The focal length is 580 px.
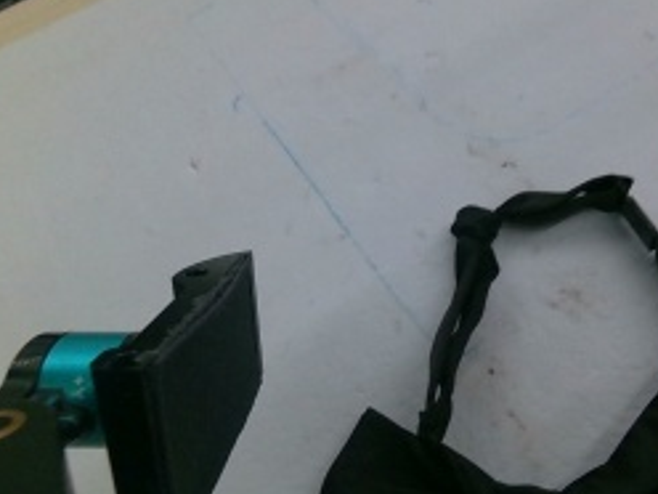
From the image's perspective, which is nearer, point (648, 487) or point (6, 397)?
point (6, 397)

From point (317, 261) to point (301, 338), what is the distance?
2.8cm

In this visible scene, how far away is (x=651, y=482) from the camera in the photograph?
0.415 ft

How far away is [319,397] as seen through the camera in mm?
175

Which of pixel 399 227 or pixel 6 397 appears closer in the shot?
pixel 6 397

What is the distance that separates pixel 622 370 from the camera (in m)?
0.155

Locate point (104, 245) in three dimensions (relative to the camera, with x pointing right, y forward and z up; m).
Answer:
(-0.082, 0.226, 0.000)

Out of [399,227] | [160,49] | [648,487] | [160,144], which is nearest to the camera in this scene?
[648,487]

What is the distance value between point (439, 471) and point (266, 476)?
0.052 m

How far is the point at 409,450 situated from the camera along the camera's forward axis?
0.496ft

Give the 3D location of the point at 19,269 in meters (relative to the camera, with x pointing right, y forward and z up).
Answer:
(-0.113, 0.230, -0.009)

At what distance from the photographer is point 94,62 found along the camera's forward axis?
0.286 metres

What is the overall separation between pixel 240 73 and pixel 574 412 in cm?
19.4

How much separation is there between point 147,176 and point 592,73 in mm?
180

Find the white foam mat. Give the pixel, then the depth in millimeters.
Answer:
(587, 62), 217 millimeters

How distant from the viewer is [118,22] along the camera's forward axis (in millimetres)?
299

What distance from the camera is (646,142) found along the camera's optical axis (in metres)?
0.192

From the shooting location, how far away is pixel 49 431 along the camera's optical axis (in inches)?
2.54
